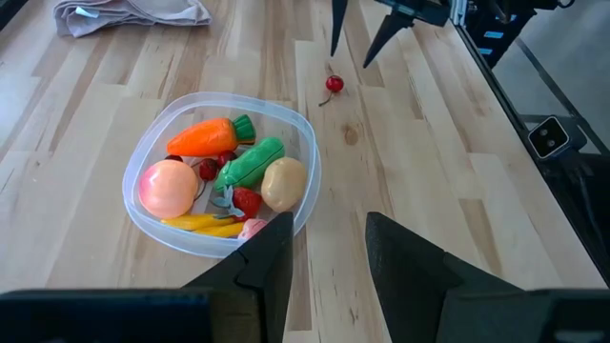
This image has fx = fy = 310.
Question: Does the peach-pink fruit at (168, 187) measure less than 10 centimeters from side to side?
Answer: yes

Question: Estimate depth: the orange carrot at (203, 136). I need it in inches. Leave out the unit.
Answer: 12.5

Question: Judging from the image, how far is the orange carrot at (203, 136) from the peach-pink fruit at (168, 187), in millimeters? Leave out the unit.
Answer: 67

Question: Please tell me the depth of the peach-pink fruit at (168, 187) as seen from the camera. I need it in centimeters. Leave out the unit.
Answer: 27.8

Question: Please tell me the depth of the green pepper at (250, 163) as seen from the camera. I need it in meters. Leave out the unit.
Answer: 0.316

